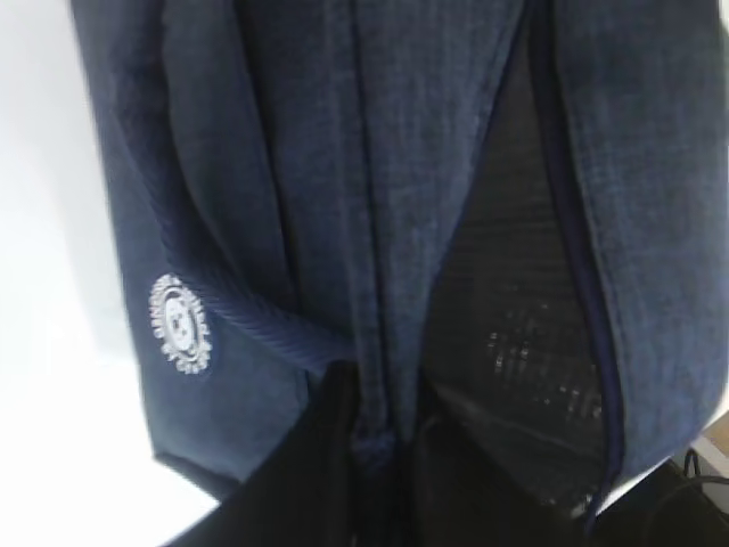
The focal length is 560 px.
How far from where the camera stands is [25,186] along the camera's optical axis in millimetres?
321

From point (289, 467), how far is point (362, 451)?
0.013 m

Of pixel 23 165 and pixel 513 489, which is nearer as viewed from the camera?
pixel 513 489

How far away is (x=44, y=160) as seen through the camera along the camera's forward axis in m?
0.318

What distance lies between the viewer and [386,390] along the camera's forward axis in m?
0.092

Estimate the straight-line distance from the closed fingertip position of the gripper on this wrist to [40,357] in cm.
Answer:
30.4

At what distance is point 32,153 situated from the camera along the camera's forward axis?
0.317 m

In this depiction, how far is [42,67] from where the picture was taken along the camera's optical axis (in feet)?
0.998

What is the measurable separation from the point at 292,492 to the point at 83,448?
345 mm

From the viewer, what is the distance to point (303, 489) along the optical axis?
0.239ft

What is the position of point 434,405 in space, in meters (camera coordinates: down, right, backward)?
(0.026, 0.012, -0.096)

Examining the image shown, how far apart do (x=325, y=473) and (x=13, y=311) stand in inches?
13.09

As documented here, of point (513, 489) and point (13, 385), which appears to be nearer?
point (513, 489)

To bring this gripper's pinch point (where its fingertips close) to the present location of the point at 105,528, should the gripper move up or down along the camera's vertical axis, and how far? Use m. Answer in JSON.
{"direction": "down", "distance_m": 0.143}

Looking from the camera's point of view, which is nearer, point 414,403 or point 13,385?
point 414,403

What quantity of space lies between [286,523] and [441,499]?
19mm

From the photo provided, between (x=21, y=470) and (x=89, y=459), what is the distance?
0.043 meters

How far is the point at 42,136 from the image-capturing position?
315 mm

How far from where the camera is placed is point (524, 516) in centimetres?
6.6

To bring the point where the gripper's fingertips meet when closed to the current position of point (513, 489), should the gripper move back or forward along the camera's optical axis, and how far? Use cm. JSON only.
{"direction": "back", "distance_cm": 4.6}

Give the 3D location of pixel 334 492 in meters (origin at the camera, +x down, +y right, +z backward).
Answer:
(0.031, -0.004, -0.072)

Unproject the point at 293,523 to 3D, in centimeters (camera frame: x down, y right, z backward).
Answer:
(3.1, -0.8, -6.5)

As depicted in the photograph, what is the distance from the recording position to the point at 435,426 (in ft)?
0.291

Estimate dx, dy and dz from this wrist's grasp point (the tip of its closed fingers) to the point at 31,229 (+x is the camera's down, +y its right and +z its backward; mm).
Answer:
(-50, -195, -206)
